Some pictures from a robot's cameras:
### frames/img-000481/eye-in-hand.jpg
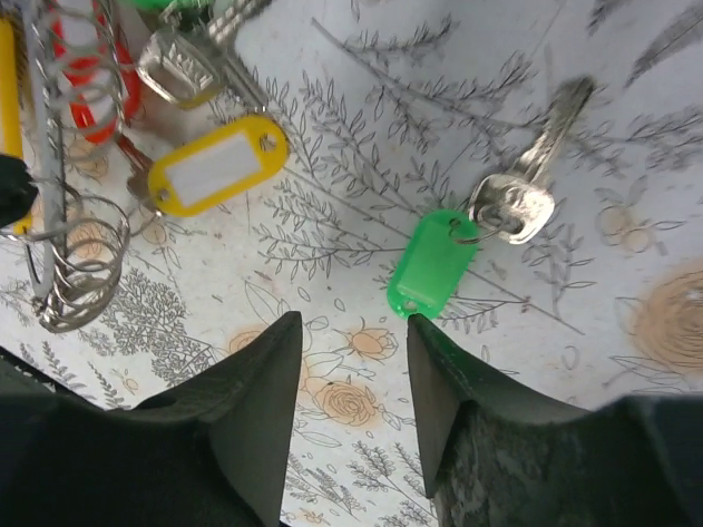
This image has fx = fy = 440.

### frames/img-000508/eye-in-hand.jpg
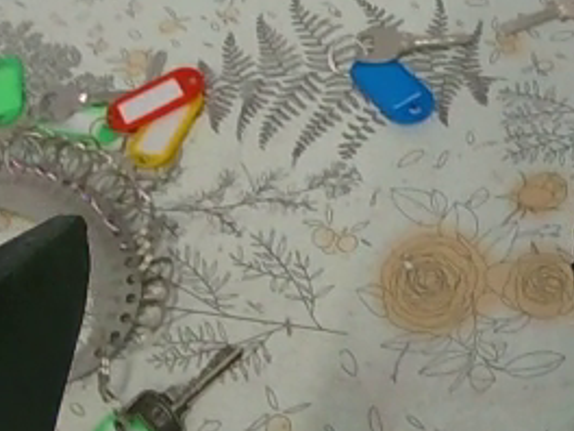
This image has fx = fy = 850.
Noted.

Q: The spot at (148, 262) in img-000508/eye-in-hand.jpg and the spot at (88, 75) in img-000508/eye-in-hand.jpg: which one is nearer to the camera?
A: the spot at (148, 262) in img-000508/eye-in-hand.jpg
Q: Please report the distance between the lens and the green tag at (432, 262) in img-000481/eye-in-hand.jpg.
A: 15.2 cm
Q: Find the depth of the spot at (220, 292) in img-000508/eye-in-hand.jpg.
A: 34.3 cm
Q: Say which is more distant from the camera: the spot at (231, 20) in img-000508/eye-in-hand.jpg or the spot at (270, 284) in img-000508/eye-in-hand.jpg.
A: the spot at (231, 20) in img-000508/eye-in-hand.jpg
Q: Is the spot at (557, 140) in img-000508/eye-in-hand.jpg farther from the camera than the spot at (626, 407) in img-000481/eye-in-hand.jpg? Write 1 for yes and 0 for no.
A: 1
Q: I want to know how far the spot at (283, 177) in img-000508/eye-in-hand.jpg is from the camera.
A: 36.4 cm
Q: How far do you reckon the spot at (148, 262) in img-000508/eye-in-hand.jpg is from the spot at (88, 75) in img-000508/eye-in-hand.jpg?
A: 12.2 cm
